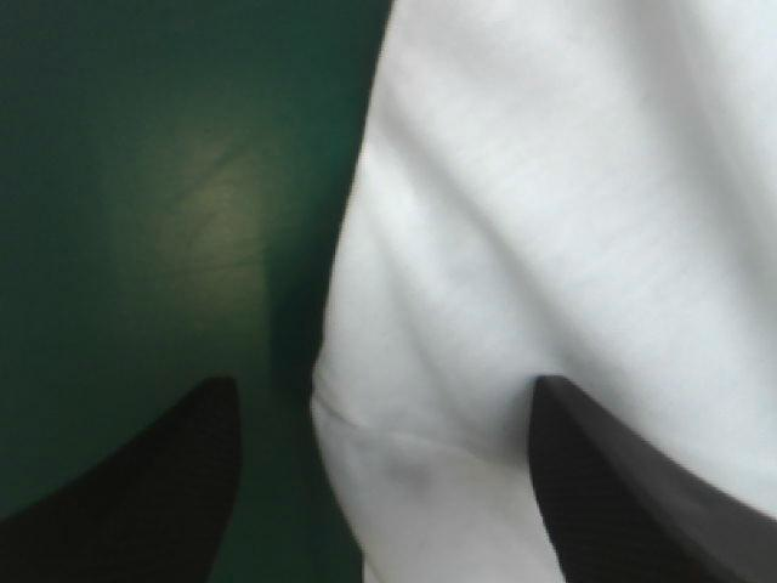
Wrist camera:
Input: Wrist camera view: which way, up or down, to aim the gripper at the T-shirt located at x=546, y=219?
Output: Up
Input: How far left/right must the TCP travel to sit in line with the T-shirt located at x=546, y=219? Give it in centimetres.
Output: Right: 2.9 centimetres
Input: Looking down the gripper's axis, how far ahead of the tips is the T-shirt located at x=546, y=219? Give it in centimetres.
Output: About 0.6 centimetres
